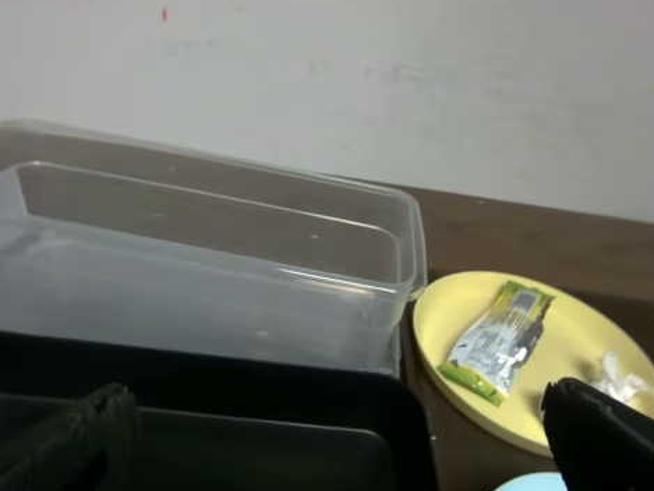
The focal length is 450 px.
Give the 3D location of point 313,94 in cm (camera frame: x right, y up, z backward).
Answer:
(-1.7, 18.4, -55.2)

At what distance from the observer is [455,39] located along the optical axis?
519mm

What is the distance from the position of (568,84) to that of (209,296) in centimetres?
51.0

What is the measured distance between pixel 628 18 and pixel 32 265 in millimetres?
632

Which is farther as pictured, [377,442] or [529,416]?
[529,416]

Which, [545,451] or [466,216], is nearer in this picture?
[545,451]

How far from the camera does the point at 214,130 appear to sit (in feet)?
1.886

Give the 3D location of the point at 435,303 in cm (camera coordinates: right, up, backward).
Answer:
(9.0, -4.8, -37.3)

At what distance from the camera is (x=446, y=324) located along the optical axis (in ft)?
1.197

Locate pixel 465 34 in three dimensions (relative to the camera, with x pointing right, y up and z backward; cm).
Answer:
(15.9, 24.4, -51.5)

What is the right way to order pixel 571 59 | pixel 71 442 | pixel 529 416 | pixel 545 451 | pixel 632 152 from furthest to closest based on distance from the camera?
1. pixel 632 152
2. pixel 571 59
3. pixel 529 416
4. pixel 545 451
5. pixel 71 442

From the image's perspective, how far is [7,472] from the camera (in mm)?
61

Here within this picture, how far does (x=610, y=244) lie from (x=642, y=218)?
5.22 inches

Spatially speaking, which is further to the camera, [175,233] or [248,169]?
[175,233]

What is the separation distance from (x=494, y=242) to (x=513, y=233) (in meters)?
0.046

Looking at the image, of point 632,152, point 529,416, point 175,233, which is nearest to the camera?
point 529,416

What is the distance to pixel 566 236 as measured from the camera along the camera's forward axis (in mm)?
556

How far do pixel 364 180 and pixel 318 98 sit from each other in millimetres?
124

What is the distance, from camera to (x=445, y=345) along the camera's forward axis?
1.135ft

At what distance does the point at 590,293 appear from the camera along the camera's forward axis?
43.3 cm

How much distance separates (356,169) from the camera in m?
0.601

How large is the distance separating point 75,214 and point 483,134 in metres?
0.468

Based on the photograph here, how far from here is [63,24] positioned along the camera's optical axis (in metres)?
0.515
